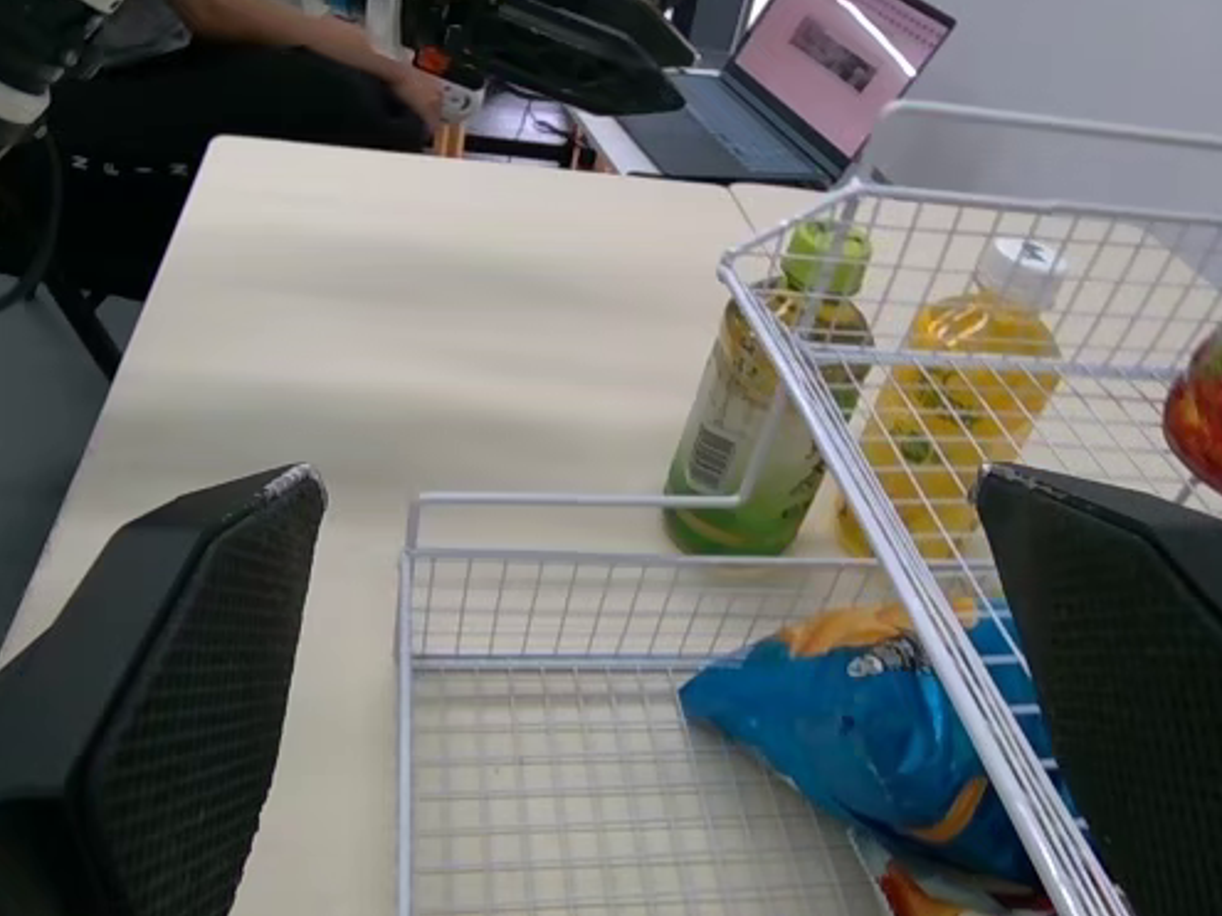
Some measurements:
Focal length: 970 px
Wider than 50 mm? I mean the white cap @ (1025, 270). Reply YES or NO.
NO

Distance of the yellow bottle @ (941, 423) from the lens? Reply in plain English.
401 mm.

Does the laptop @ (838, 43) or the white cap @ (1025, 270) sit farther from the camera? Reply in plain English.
The laptop is deeper.

